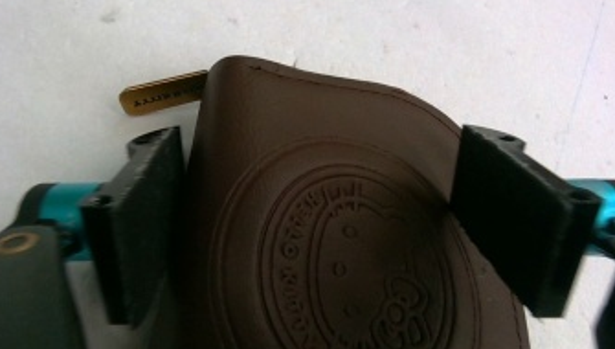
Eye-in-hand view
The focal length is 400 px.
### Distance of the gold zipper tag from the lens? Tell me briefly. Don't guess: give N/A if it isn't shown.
It's roughly 106 mm from the lens.

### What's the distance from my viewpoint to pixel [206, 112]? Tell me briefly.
Roughly 91 mm.

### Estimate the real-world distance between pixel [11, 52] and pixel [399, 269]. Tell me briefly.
Estimated: 107 mm.

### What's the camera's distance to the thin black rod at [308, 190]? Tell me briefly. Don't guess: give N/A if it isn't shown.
N/A

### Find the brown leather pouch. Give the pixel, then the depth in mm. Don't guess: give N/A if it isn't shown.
[331, 258], 83 mm

